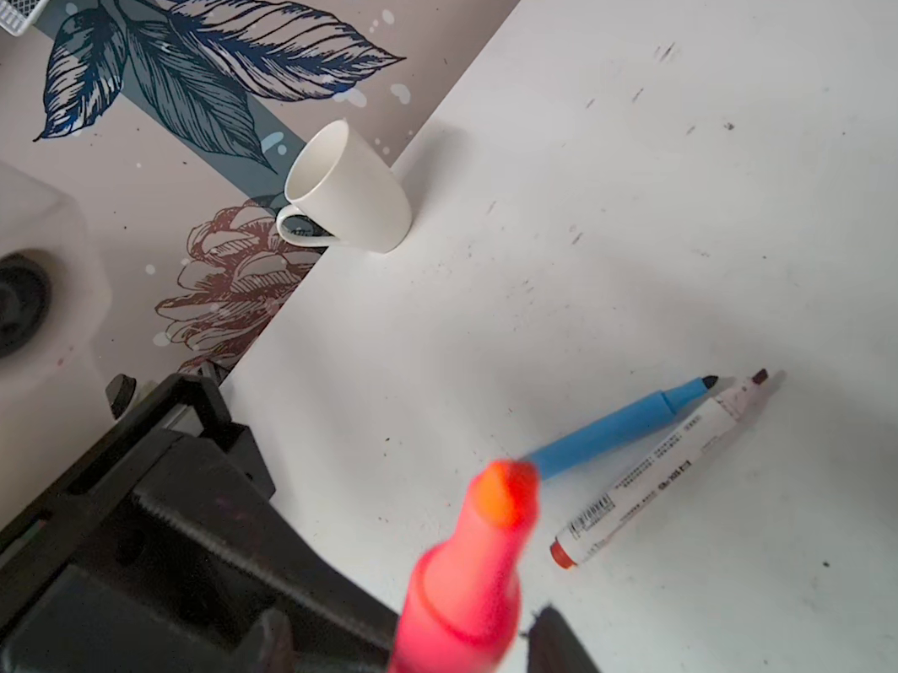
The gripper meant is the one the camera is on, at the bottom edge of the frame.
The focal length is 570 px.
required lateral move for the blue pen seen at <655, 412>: Right
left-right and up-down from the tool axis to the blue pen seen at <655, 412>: 12.5 centimeters right, 8.3 centimeters down
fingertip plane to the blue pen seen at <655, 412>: 17.6 centimeters
